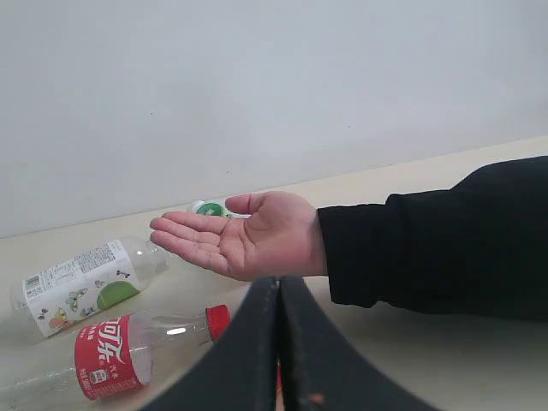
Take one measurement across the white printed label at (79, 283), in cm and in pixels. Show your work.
True span ≈ 6.6 cm
Edge pixels: (68, 261), (94, 313)
Apparent span = √((94 - 68)² + (313 - 261)²) = 58 px
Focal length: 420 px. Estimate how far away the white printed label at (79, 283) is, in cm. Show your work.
Distance from the camera = focal length · true span / apparent span = 420 · 6.6 / 58 = 47.8 cm
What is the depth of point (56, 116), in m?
0.652
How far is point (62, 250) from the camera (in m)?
0.661
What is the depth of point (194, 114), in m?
0.651
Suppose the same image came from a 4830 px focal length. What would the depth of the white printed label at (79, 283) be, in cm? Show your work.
Distance from the camera = focal length · true span / apparent span = 4830 · 6.6 / 58 = 549.6 cm
